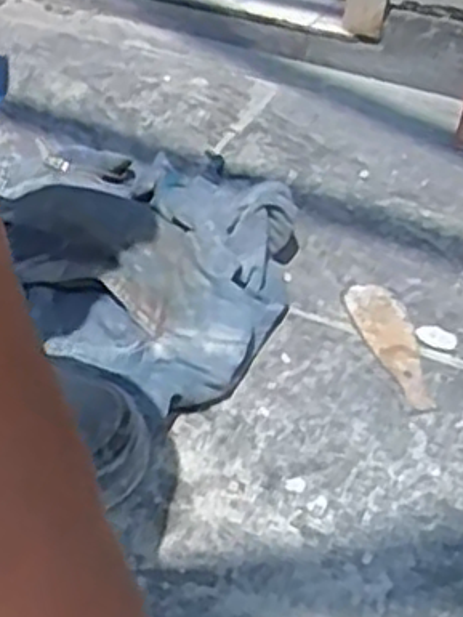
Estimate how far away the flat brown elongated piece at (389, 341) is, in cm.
65.9
